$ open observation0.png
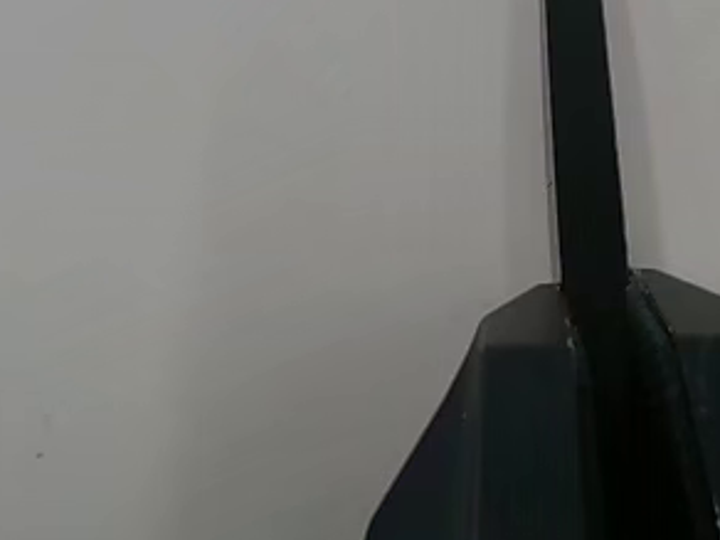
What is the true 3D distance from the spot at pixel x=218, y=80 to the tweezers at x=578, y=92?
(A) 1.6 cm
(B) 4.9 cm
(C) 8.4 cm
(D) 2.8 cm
(B)
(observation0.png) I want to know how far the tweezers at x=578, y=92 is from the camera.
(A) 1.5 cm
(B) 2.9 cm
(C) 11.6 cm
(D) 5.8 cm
(C)
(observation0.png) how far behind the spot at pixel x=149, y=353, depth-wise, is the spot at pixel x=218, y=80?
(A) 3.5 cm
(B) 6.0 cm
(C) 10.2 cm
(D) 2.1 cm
(D)
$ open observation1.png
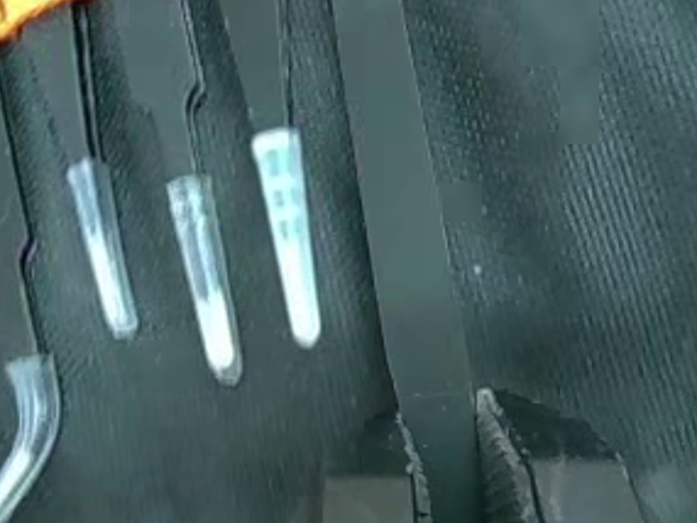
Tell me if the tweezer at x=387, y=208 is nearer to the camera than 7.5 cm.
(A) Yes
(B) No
(B)
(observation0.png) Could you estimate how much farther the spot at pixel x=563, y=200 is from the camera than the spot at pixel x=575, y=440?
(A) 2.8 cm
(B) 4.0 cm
(B)
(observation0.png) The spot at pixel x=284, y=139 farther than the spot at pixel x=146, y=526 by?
2.4 cm
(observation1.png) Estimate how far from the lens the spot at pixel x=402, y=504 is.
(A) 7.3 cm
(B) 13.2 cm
(A)
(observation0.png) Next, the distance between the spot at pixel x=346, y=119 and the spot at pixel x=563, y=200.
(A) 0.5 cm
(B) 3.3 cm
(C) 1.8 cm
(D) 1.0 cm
(B)
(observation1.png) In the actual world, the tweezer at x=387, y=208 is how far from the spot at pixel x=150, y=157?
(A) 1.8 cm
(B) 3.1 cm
(B)
